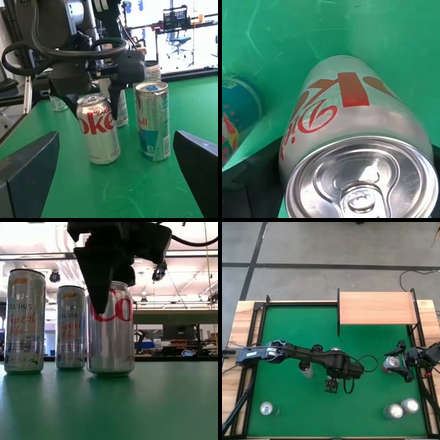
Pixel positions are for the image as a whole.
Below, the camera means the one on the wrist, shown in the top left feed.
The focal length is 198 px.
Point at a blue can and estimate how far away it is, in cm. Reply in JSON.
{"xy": [152, 121], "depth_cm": 33.1}
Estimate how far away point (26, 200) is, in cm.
7.0
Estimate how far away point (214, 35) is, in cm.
342.8
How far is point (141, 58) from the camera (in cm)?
27.9
